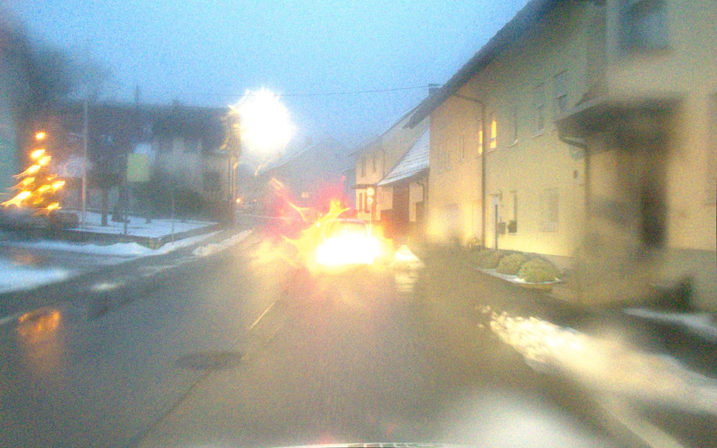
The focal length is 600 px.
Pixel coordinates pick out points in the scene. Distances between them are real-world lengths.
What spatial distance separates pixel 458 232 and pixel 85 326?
19.8m

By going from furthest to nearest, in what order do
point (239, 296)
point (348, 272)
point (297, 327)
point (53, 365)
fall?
1. point (348, 272)
2. point (239, 296)
3. point (297, 327)
4. point (53, 365)

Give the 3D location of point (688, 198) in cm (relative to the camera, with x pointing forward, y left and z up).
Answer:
(1032, -554, 35)

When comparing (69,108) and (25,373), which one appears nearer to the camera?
(25,373)

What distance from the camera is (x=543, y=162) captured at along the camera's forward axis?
16322 millimetres

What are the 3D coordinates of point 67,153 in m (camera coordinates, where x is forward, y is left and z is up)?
(45.43, 22.36, 4.82)

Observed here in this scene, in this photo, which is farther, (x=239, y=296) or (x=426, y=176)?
(x=426, y=176)

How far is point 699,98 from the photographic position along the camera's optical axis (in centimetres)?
1006

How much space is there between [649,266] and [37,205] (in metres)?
22.8

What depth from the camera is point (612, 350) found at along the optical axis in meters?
6.30

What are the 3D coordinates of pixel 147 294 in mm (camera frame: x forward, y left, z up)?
(11298, 4059, -1322)

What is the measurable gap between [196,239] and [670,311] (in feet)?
73.0

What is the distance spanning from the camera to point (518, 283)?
541 inches

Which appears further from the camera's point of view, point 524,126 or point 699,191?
point 524,126

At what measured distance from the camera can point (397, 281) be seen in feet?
59.8

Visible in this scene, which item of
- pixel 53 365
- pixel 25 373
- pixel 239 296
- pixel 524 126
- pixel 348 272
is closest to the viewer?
pixel 25 373

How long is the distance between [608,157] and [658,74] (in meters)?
2.18

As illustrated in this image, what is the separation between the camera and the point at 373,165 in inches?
1695

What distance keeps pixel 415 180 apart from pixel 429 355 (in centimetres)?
2639

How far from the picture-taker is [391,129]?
40495 mm

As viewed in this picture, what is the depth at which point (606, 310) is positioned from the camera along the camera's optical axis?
9.73 m

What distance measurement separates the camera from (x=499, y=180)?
785 inches

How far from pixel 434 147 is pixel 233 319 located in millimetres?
21857
